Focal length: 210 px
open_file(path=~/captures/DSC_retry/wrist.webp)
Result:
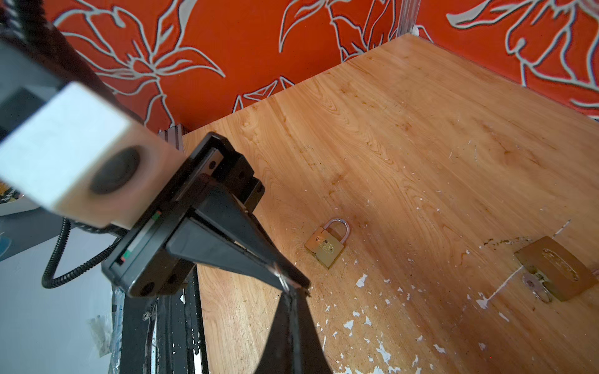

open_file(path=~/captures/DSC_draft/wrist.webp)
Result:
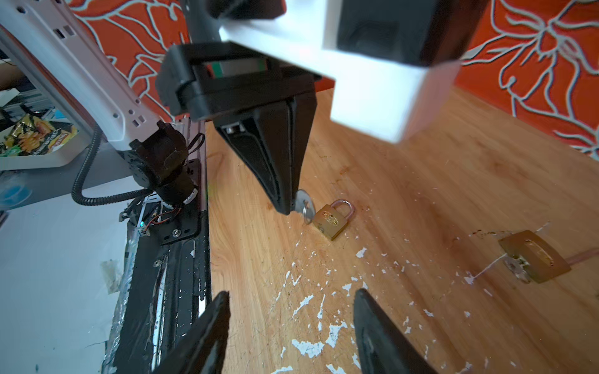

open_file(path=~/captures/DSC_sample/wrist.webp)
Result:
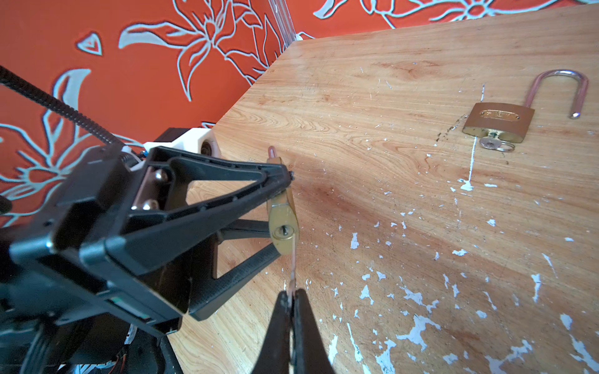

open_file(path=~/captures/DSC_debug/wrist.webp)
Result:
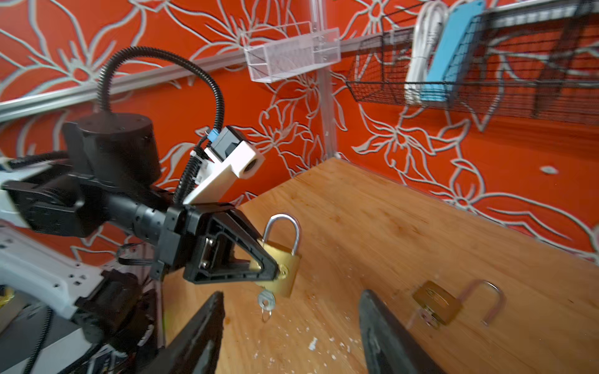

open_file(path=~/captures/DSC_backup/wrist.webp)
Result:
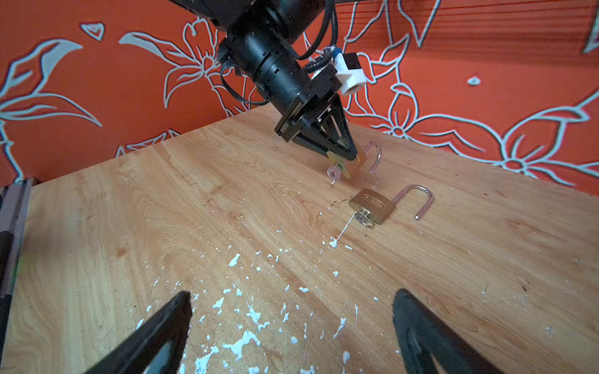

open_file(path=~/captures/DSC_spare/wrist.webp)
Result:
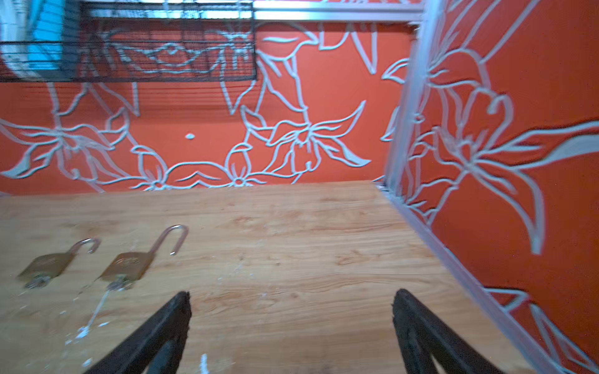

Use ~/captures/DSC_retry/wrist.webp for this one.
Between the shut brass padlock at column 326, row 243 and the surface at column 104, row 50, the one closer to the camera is the shut brass padlock at column 326, row 243.
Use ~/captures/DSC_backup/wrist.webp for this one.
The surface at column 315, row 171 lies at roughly 17.5 inches from the camera.
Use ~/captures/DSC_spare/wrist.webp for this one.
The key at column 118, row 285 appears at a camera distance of 13.0 inches.
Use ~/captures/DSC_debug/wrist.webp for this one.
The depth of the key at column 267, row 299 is 8.2 inches.
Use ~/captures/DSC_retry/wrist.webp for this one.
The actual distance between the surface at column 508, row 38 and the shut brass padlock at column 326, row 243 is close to 22.3 inches.
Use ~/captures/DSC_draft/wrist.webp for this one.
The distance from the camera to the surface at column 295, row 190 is 5.9 inches.
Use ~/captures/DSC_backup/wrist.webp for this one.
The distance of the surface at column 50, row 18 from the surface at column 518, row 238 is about 35.9 inches.
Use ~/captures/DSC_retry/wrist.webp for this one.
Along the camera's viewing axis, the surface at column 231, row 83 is 22.7 inches out.
